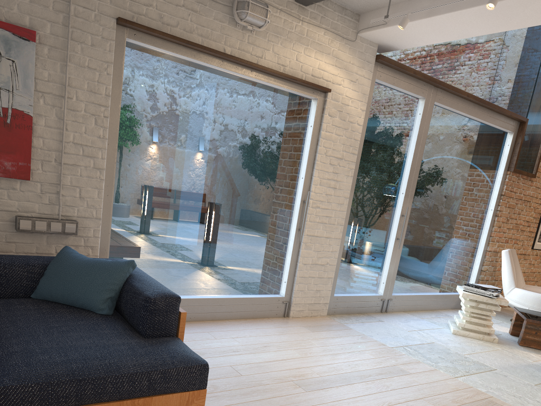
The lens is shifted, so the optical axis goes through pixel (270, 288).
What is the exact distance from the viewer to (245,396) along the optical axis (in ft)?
9.76

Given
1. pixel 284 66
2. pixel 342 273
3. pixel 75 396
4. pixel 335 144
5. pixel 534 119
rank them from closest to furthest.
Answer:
1. pixel 75 396
2. pixel 284 66
3. pixel 335 144
4. pixel 342 273
5. pixel 534 119

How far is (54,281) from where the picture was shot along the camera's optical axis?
2865mm

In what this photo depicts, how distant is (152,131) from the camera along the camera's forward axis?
12.1ft

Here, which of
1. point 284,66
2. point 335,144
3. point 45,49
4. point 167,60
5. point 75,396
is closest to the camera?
point 75,396

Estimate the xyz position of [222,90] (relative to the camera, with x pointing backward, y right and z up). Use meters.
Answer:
(-3.92, -0.41, 1.69)

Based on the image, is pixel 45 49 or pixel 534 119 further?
pixel 534 119

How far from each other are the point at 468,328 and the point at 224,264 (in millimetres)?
2962

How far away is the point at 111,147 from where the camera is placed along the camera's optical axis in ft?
11.4

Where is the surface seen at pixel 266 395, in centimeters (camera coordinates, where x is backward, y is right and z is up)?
(-304, -3, -70)

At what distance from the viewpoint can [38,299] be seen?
2.90 metres

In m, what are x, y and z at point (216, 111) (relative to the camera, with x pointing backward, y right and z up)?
(-3.95, -0.46, 1.52)

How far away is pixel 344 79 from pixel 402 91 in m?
0.97

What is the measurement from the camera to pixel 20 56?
117 inches

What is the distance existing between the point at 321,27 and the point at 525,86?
3.81m

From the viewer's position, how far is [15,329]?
2374 mm

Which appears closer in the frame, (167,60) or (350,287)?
(167,60)

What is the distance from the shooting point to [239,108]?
4055 millimetres

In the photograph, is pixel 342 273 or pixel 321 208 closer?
pixel 321 208

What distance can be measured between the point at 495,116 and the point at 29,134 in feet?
18.4

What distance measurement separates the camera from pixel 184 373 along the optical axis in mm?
2347

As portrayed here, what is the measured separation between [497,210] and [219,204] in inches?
178

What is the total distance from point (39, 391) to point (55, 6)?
2.56 m
